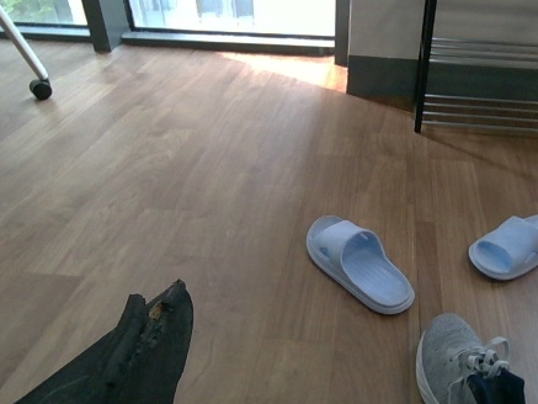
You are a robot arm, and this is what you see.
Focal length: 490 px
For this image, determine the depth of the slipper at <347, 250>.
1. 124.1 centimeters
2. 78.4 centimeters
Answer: 2
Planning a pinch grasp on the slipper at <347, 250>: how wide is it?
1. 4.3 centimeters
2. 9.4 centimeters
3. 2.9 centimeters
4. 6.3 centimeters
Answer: 2
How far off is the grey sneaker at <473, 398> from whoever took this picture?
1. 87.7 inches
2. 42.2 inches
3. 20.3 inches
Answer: 3
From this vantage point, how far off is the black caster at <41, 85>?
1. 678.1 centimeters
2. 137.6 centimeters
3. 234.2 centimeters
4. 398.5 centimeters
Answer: 2
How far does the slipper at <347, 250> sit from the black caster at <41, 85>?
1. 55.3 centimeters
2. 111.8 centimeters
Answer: 2
